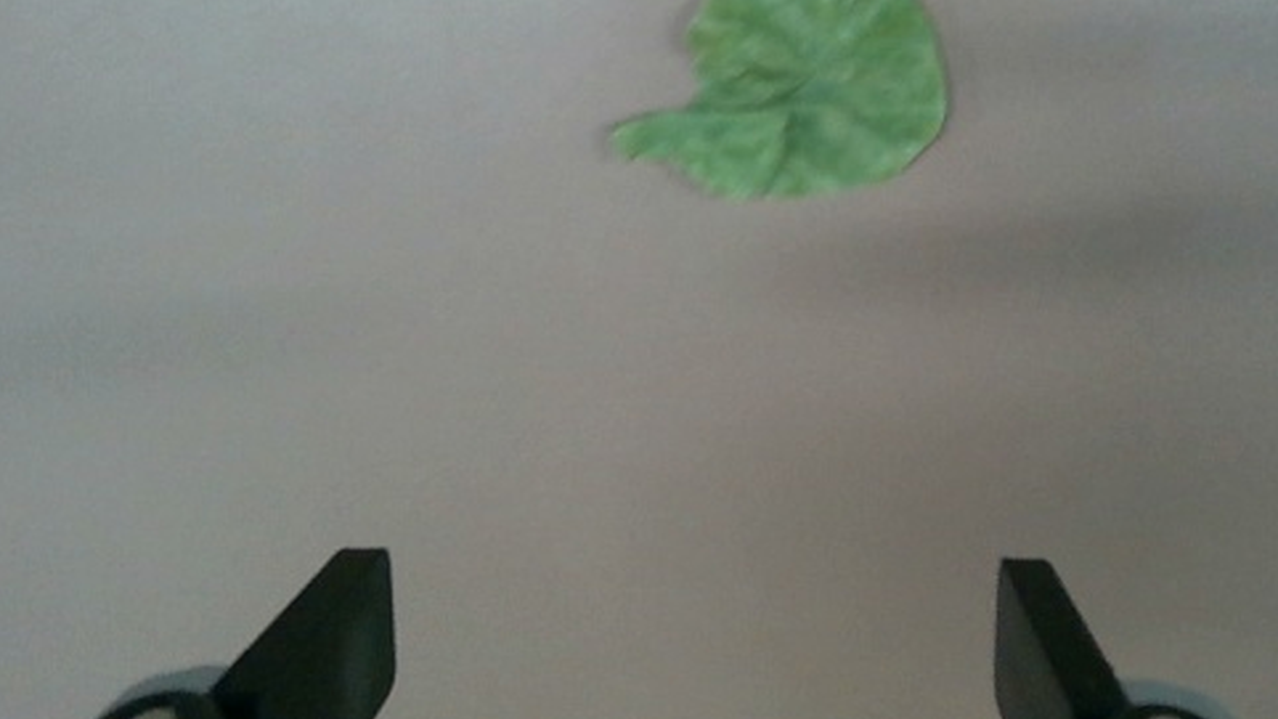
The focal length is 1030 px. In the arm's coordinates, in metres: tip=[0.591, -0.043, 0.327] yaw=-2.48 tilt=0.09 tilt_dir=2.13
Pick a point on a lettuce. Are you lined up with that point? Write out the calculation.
Lettuce: at (820, 83)
Where the gripper would land: (745, 235)
Gap right in the image ≈ 0.036 m
Gap up in the image ≈ 0.069 m
Image right, in the arm's axes = (cos(yaw), sin(yaw)) = (cos(-2.48), sin(-2.48)) = (-0.789, -0.614)
Image up, in the arm's axes = (-sin(yaw), cos(yaw)) = (0.614, -0.789)
Move = gap right * image right + gap up * image up = 0.036 * (-0.789, -0.614) + 0.069 * (0.614, -0.789) = (0.014, -0.077) m
Target = tip + move = (0.591, -0.043) + (0.014, -0.077) = (0.605, -0.120) m
Length of the move = sqrt(0.014^2 + (-0.077)^2) = 0.078 m
Lined up (within 0.02 m)? 0.078 >= 0.02, so no
